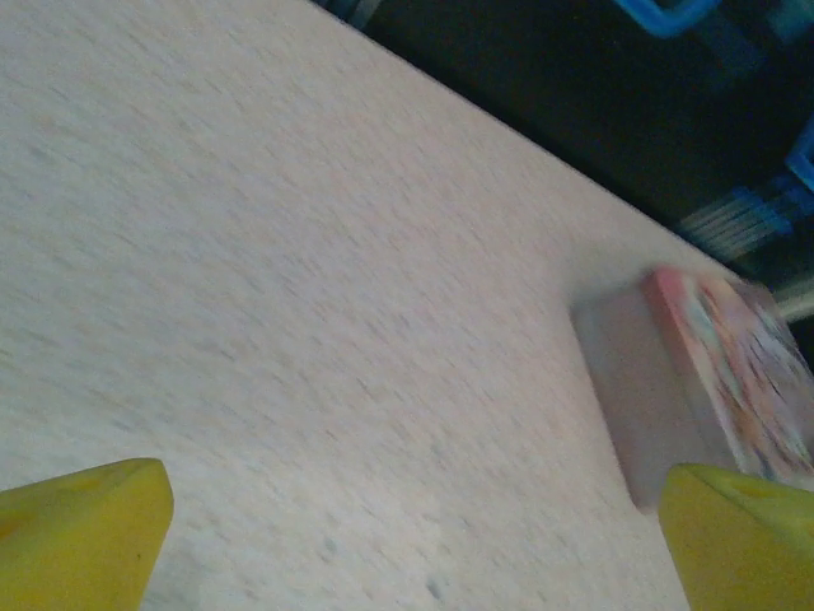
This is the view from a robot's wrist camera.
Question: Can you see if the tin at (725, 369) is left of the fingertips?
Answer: No

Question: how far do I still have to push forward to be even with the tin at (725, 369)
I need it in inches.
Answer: 9.8

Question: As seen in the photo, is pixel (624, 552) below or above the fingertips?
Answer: Below

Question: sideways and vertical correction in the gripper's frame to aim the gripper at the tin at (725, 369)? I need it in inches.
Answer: right 9.4 / down 5.6

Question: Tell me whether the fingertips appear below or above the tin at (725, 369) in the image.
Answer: Below

